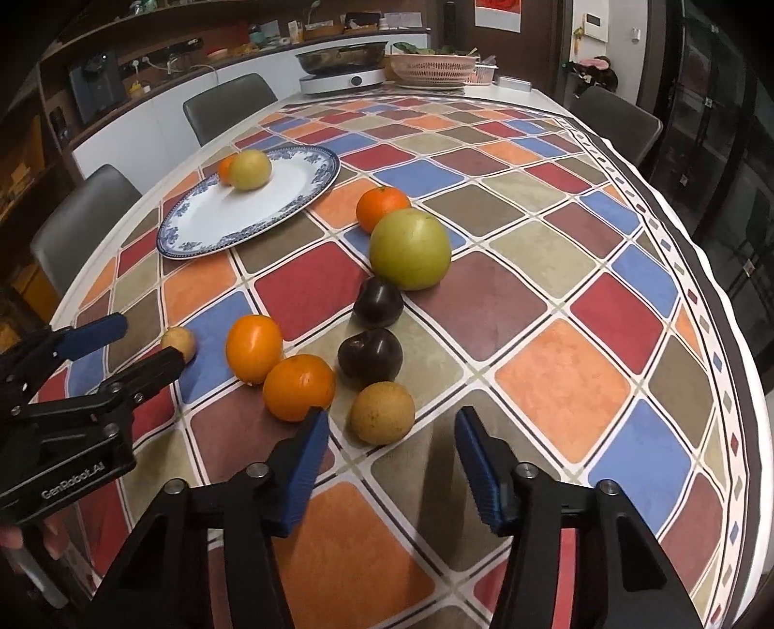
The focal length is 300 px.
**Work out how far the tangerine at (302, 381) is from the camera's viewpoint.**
12.4 centimetres

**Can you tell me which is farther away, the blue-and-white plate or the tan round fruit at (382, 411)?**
the blue-and-white plate

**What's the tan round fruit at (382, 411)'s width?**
2.7 centimetres

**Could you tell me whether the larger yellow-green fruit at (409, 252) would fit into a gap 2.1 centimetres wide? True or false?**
false

